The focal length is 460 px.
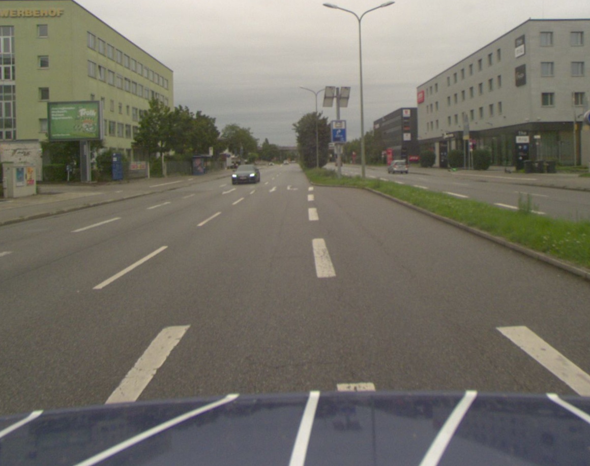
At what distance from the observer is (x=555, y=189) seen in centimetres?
2339

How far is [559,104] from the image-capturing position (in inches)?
1751

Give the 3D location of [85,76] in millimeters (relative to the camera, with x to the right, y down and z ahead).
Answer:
(-23052, -17428, 50227)

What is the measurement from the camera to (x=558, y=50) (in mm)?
43576

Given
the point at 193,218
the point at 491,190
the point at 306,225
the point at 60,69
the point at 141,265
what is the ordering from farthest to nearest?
the point at 60,69
the point at 491,190
the point at 193,218
the point at 306,225
the point at 141,265

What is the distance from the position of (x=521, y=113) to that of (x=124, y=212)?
44.2 meters

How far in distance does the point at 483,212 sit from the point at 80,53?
1986 inches

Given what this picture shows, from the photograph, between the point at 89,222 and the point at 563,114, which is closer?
the point at 89,222

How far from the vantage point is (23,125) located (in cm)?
4862

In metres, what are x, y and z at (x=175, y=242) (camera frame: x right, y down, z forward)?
(-2.62, 0.14, 10.63)

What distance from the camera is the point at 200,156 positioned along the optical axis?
2328 inches

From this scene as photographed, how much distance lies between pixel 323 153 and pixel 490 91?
75.5 feet

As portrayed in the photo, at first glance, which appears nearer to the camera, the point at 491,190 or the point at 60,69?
the point at 491,190

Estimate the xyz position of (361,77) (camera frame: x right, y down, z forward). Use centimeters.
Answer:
(391, -897, 2547)

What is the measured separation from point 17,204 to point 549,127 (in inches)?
1815

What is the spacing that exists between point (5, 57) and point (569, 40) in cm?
6025

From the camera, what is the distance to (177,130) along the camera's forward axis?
49.0 m

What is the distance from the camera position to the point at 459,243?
876 centimetres

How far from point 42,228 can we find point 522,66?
4742 centimetres

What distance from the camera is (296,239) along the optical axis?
33.2ft

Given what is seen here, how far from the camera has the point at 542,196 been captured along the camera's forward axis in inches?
749

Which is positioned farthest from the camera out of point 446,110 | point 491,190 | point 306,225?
point 446,110

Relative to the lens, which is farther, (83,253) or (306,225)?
(306,225)
